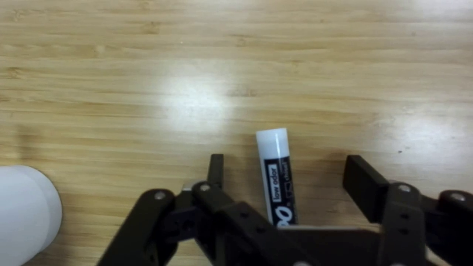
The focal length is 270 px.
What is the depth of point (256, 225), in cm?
8.8
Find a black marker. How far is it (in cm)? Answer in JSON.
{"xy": [276, 177], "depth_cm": 15.3}
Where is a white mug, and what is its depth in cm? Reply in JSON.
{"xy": [25, 214], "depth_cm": 15.8}
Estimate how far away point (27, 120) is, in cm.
18.4
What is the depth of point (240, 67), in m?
0.172
